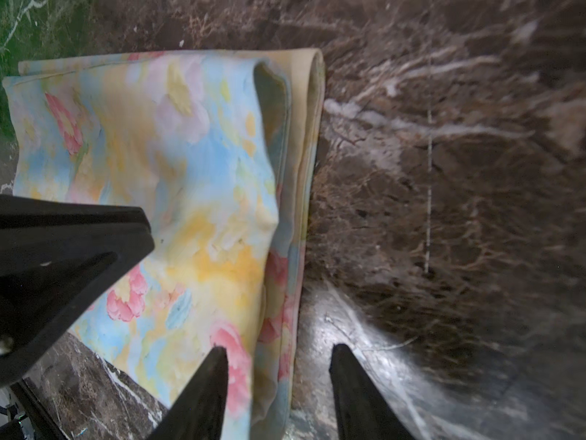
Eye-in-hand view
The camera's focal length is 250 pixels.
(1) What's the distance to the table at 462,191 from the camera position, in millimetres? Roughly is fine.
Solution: 93
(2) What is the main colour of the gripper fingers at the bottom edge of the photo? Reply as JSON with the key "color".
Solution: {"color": "black"}
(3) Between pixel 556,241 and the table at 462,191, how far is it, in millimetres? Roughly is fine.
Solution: 29
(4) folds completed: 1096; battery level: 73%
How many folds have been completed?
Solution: 1096 folds
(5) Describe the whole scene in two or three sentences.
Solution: A folded cloth with a pastel floral pattern in yellow, blue and pink lies on a dark brown, marble-patterned surface with pale veins. Black gripper parts reach in from the left and bottom edges. A patch of green shows in the top left corner.
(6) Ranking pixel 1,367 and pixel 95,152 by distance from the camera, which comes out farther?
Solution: pixel 95,152
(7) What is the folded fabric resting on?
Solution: The folded fabric is on a dark marble-patterned surface.
